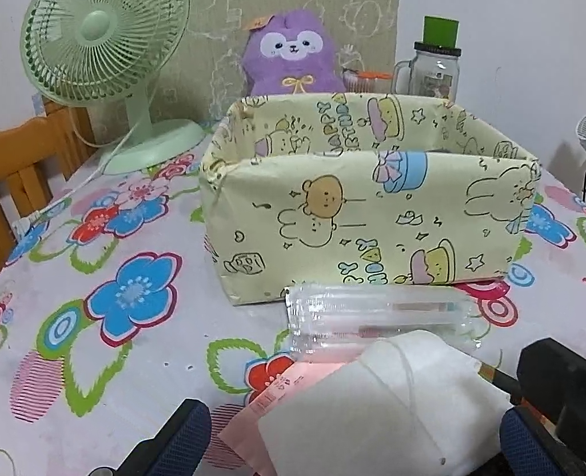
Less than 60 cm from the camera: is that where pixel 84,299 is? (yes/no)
yes
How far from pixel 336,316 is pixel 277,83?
38.5 cm
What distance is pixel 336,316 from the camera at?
19.0 cm
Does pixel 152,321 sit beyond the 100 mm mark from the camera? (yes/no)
yes
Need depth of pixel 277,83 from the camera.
46.6 cm
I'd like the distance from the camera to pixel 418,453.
9.3 cm
